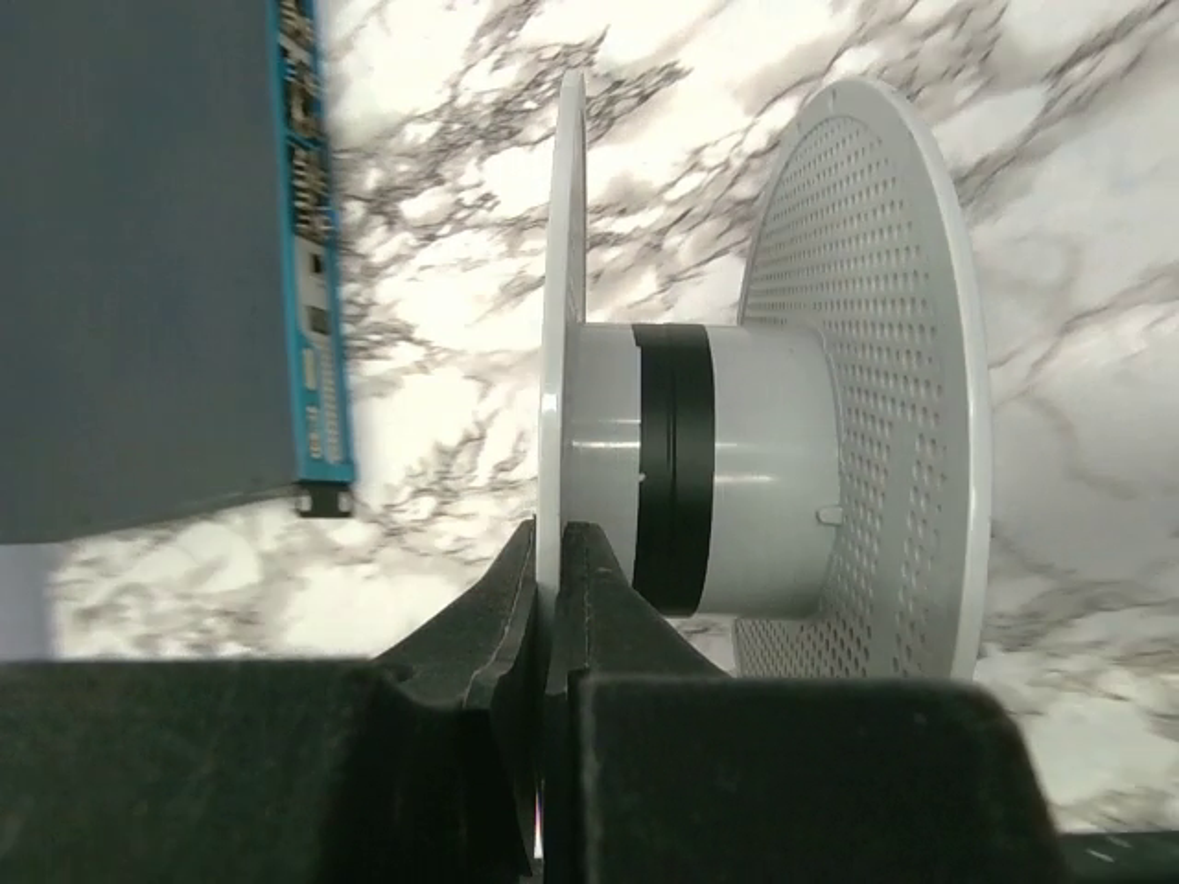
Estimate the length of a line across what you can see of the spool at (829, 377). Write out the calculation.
Physical size ~ 7.1 cm
Edge pixels: (543, 370), (985, 381)
Size in pixels = sqrt((985 - 543)**2 + (381 - 370)**2) = 442 px
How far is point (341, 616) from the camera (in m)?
0.432
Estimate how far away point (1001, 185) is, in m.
0.309
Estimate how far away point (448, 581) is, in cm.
40.4
